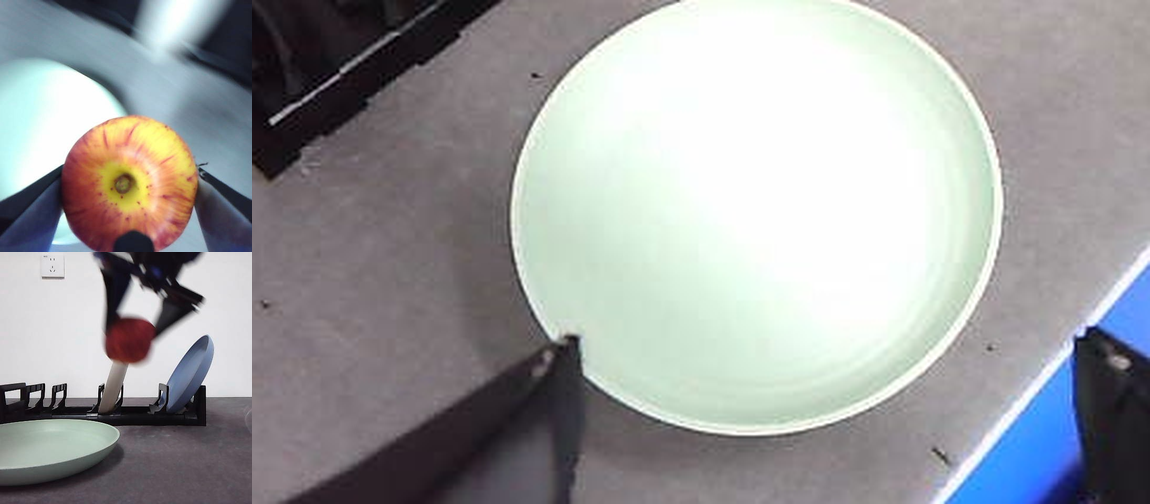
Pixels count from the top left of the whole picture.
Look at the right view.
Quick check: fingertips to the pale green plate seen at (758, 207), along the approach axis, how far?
305 millimetres
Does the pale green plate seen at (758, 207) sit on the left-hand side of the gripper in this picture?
yes
